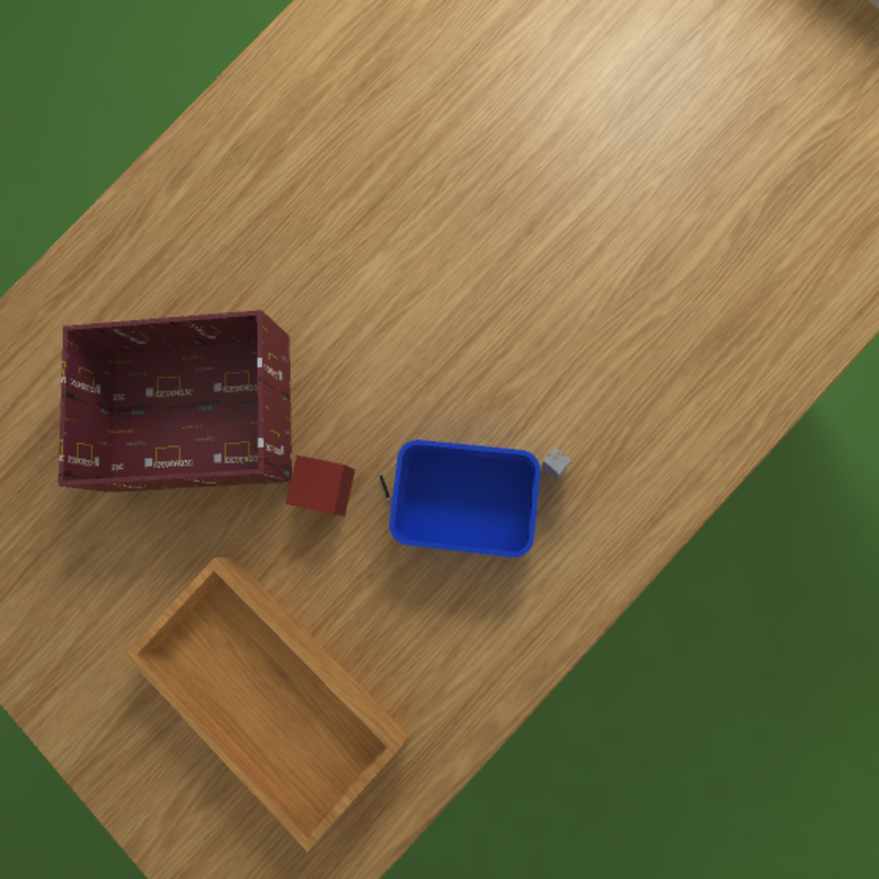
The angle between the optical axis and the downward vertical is 10 deg.
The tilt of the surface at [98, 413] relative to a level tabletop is 90 deg.
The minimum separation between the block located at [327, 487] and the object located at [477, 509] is 2 in.
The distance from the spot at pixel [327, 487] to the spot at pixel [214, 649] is 8 in.
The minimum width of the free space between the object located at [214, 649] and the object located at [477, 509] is 5 in.
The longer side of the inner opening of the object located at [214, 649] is 9 in.
